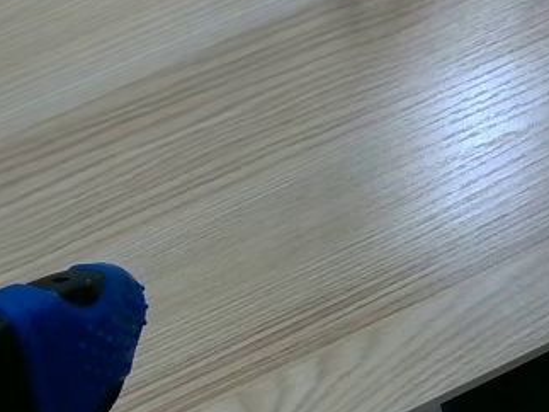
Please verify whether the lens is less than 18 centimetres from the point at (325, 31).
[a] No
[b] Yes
[a] No
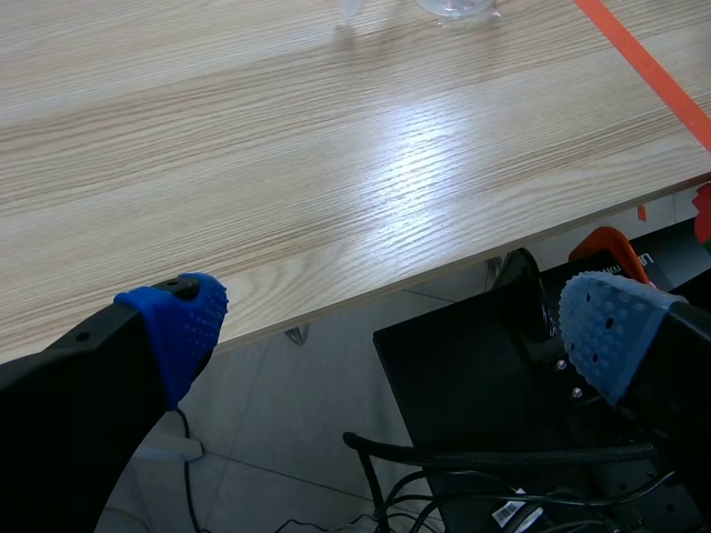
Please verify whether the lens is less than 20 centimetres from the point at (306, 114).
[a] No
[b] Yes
[a] No
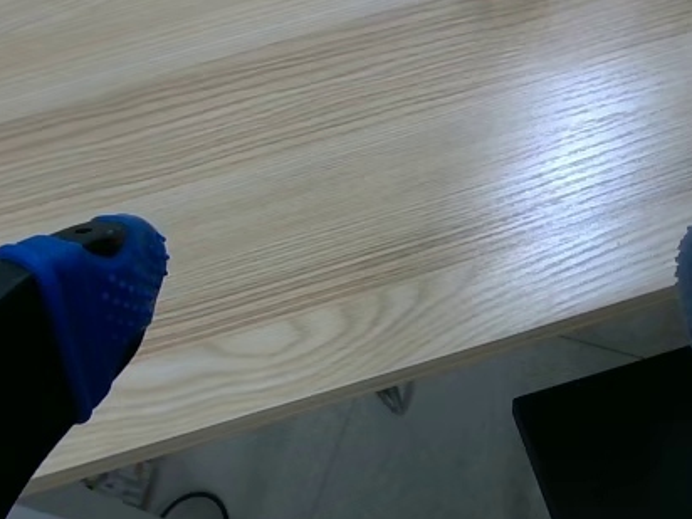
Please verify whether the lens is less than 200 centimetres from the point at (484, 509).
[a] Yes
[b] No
[a] Yes
